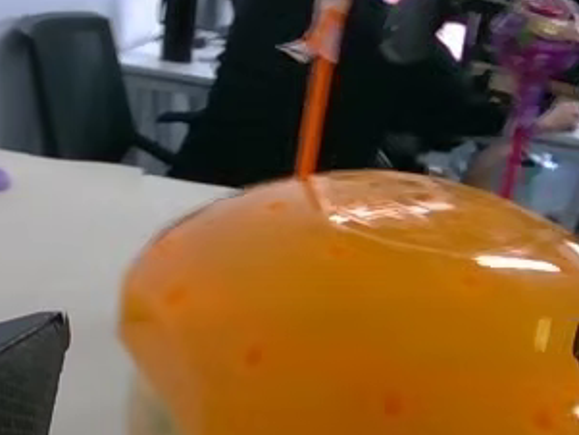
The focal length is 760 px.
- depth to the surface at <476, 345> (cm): 14.4
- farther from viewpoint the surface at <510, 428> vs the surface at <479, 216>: surface at <479, 216>
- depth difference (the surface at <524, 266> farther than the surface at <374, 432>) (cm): 2.8
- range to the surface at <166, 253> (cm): 18.4
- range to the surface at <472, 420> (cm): 13.5
